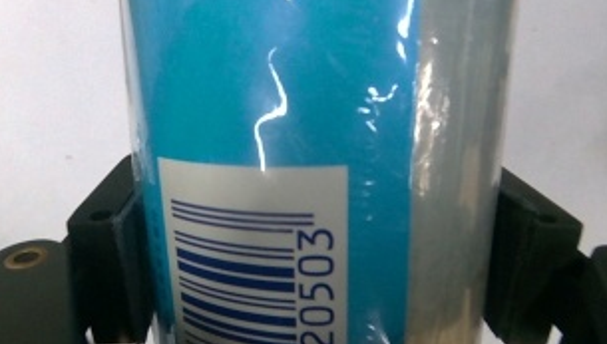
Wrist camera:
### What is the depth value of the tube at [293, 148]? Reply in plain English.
From where the picture was taken, the tube at [293, 148] is about 6.1 cm away.

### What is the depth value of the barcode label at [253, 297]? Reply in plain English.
From where the picture was taken, the barcode label at [253, 297] is about 6.6 cm away.

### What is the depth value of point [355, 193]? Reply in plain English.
From where the picture was taken, point [355, 193] is about 6.2 cm away.

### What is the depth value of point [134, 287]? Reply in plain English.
From where the picture was taken, point [134, 287] is about 7.8 cm away.

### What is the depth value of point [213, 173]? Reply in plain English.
From where the picture was taken, point [213, 173] is about 6.3 cm away.

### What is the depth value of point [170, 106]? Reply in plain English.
From where the picture was taken, point [170, 106] is about 6.4 cm away.

